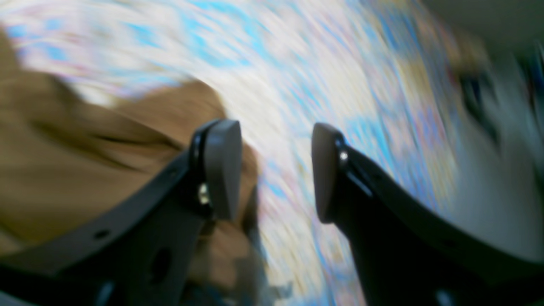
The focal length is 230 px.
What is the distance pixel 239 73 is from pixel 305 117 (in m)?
0.10

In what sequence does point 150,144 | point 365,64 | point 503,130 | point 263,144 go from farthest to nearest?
1. point 503,130
2. point 365,64
3. point 263,144
4. point 150,144

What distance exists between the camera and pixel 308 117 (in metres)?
0.31

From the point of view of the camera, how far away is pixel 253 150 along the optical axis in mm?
270

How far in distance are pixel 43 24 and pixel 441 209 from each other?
589 millimetres

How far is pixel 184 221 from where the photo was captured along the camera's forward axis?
8.0cm

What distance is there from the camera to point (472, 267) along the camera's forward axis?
44 mm

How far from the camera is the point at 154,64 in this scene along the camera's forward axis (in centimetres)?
24.1

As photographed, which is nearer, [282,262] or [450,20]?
[282,262]

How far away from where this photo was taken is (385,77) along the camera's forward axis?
1.324ft

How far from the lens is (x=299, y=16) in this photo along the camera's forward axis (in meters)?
0.34

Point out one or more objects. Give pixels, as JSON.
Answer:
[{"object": "cloth", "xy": [63, 169]}]

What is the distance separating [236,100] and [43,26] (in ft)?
0.60

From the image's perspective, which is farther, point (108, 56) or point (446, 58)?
point (446, 58)

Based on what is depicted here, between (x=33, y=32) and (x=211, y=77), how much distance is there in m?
0.16

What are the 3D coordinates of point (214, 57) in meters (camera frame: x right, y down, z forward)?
(-0.066, -0.111, 0.270)

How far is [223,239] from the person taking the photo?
22.8 centimetres

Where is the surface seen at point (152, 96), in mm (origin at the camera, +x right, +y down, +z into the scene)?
(-115, -55, 224)
